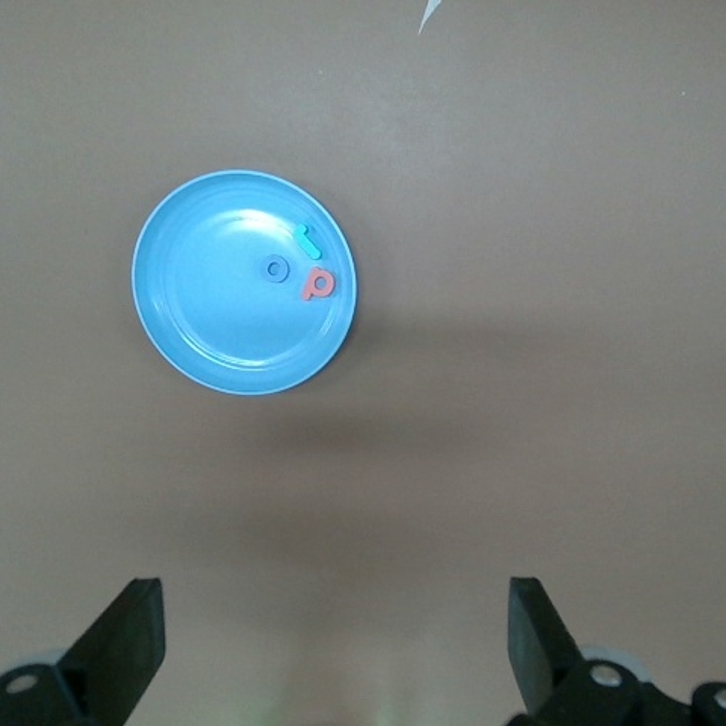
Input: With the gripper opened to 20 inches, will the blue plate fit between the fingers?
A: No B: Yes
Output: B: Yes
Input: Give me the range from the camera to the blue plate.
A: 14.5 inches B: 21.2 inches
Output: B: 21.2 inches
